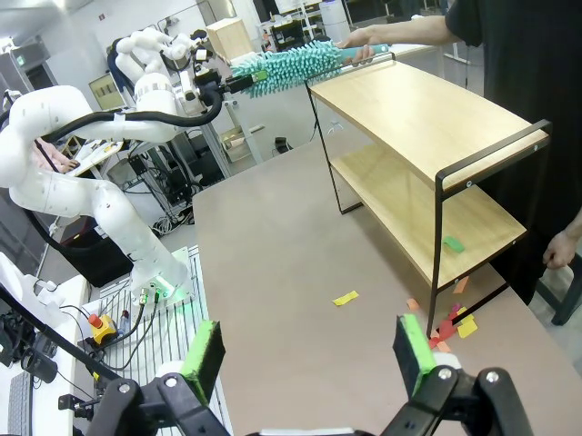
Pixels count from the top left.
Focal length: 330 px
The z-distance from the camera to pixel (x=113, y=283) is 2.322 metres.
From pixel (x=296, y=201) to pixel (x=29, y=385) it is 1.054 metres.
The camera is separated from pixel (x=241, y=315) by 0.704 metres.
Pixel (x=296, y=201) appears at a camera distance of 0.922 metres.
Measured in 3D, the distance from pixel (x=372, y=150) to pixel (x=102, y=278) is 2.388 metres.
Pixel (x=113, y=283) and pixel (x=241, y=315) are 2.087 metres apart.
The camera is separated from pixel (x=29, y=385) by 0.717 metres.
